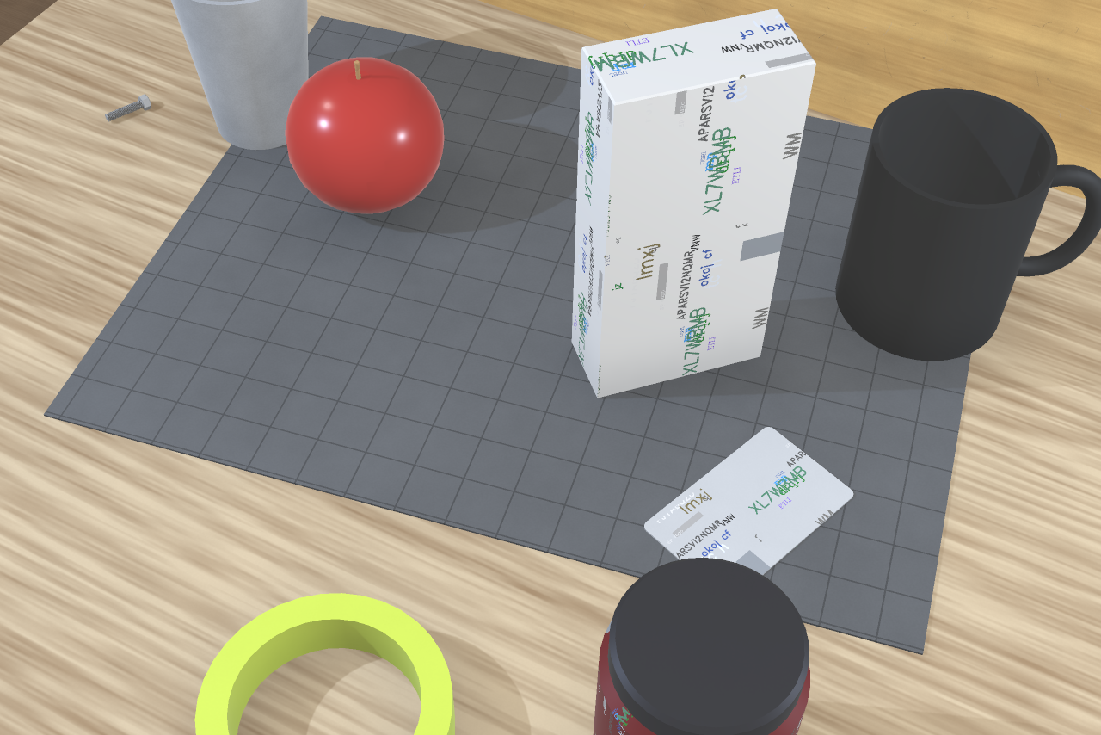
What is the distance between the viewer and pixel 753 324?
2.238 ft

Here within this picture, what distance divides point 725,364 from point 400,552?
188 mm

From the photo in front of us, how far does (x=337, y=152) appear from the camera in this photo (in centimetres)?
71.3

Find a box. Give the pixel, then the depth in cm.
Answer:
(684,195), 59.9 cm

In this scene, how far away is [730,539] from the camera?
2.081 ft

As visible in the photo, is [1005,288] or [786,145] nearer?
[786,145]

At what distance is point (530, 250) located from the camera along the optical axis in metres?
0.75

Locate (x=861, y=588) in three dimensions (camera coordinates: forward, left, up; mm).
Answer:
(620, -136, -97)

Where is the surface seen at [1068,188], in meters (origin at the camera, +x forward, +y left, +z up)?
(1.127, -0.413, 0.142)

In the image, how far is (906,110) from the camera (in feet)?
2.23

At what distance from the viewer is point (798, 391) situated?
27.21 inches

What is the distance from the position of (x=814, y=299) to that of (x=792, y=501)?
130 millimetres

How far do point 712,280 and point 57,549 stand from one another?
1.043 ft

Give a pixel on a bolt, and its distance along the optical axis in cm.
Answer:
[130, 108], 81.7 cm

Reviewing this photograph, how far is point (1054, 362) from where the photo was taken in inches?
27.81

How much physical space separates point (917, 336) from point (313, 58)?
1.310 feet

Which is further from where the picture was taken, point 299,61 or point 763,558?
point 299,61

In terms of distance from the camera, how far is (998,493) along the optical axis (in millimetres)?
655

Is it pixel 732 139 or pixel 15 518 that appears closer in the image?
pixel 732 139
